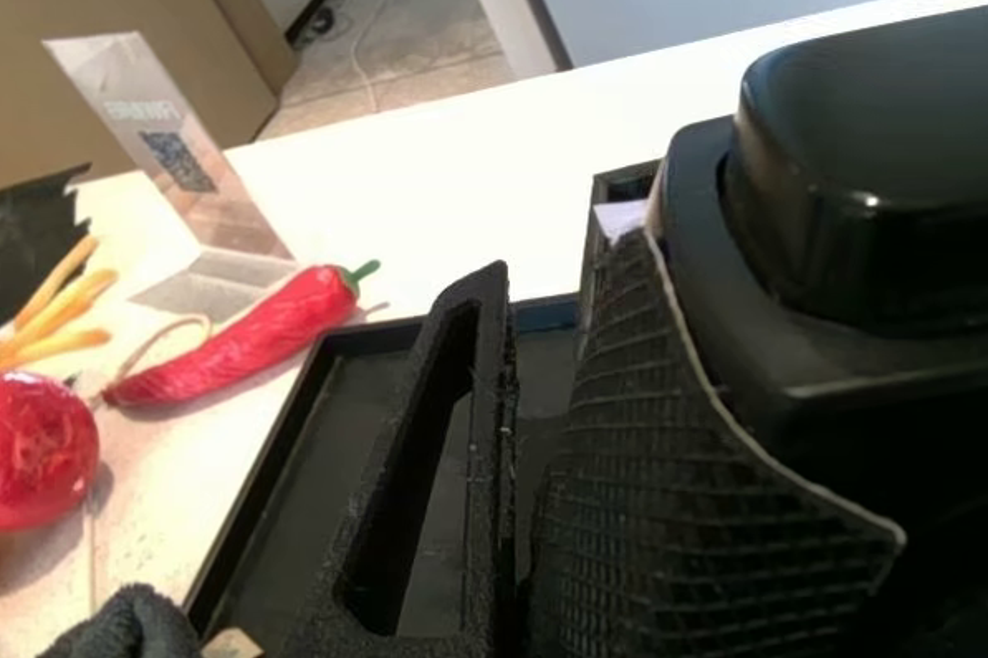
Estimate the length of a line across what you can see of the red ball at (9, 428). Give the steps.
True size ≈ 7.5 cm
Endpoints: (9, 372), (9, 529)
Size in the image = 529 - 372 = 157 px
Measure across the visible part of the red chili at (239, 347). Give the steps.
True size ≈ 14.8 cm
Endpoints: (143, 406), (378, 264)
Size in the image = √((378 - 143)² + (406 - 264)²) = 275 px
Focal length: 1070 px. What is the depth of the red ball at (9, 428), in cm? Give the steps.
Depth = focal length · true size / size in the image = 1070 · 7.5 / 157 = 51.1 cm
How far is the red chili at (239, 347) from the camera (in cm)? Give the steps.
Depth = focal length · true size / size in the image = 1070 · 14.8 / 275 = 57.6 cm
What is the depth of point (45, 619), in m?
0.490
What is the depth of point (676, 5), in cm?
190.5
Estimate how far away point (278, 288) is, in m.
0.553
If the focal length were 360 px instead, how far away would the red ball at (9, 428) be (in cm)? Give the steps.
Depth = focal length · true size / size in the image = 360 · 7.5 / 157 = 17.2 cm
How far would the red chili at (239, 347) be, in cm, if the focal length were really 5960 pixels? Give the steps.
Depth = focal length · true size / size in the image = 5960 · 14.8 / 275 = 320.8 cm
